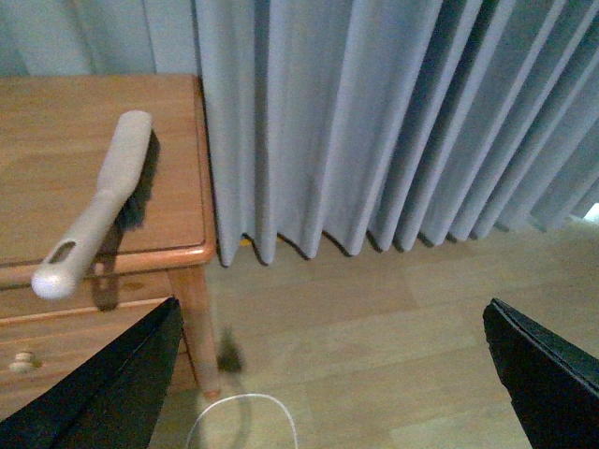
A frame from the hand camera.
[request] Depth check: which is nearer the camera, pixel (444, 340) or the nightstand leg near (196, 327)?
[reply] the nightstand leg near (196, 327)
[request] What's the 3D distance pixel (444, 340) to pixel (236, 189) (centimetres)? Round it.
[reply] Best guess: 62 cm.
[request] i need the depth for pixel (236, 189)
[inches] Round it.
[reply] Approximately 34 in.
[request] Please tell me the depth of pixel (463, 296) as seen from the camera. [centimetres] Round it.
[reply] About 101 cm from the camera.
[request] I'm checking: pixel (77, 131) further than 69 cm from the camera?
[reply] no
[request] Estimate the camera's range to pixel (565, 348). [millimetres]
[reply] Estimated at 78 mm.
